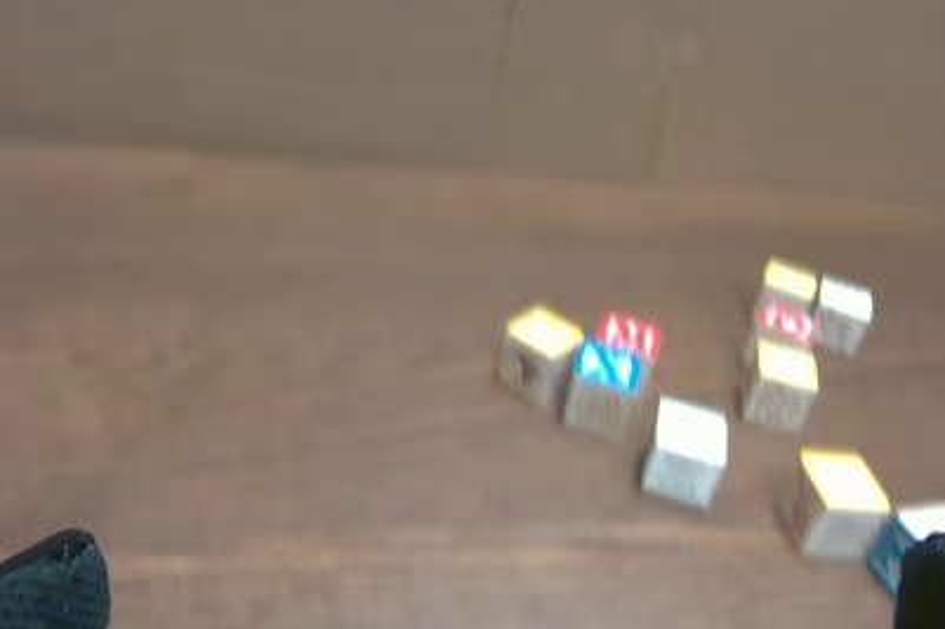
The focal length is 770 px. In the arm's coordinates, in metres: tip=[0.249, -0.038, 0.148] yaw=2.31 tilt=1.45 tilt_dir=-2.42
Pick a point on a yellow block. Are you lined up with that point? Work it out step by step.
Yellow block: pixel (837, 469)
Going straight down, the gripper lands: below the image
Error right in the image ~ 0.174 m
Error up in the image ~ 0.176 m
Image right, in the arm's axes = (cos(yaw), sin(yaw)) = (cos(2.31), sin(2.31)) = (-0.674, 0.739)
Image up, in the arm's axes = (-sin(yaw), cos(yaw)) = (-0.739, -0.674)
Move = error right * image right + error up * image up = 0.174 * (-0.674, 0.739) + 0.176 * (-0.739, -0.674) = (-0.247, 0.010) m
New position = tip + move = (0.249, -0.038) + (-0.247, 0.010) = (0.002, -0.028) m
Length of the move = sqrt((-0.247)**2 + 0.010**2) = 0.247 m
Lined up (within 0.02 m)? 0.247 >= 0.02, so no
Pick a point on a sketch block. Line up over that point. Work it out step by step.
Sketch block: pixel (686, 458)
Going straight down, the gripper lands: below the image
Error right in the image ~ 0.109 m
Error up in the image ~ 0.178 m
Image right, in the arm's axes = (cos(yaw), sin(yaw)) = (cos(2.31), sin(2.31)) = (-0.674, 0.739)
Image up, in the arm's axes = (-sin(yaw), cos(yaw)) = (-0.739, -0.674)
Move = error right * image right + error up * image up = 0.109 * (-0.674, 0.739) + 0.178 * (-0.739, -0.674) = (-0.205, -0.039) m
New position = tip + move = (0.249, -0.038) + (-0.205, -0.039) = (0.044, -0.077) m
Length of the move = sqrt((-0.205)**2 + (-0.039)**2) = 0.209 m
Lined up to begin with (within 0.02 m)? 0.209 >= 0.02, so no
